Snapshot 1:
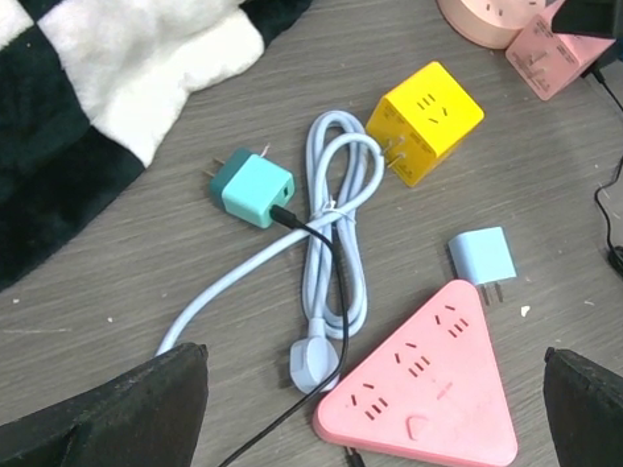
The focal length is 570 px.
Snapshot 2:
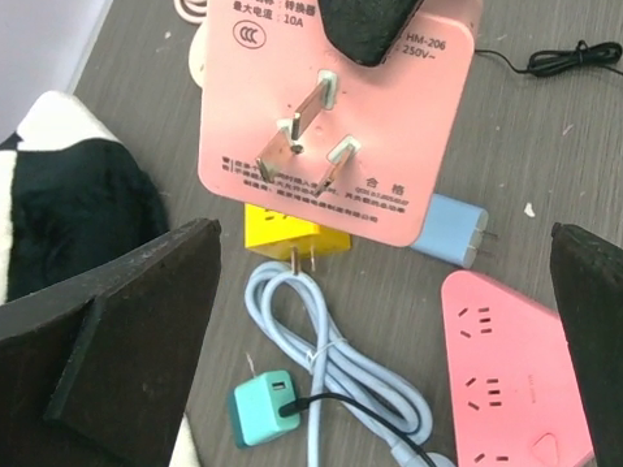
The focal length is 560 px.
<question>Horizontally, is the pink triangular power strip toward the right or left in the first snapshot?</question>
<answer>right</answer>
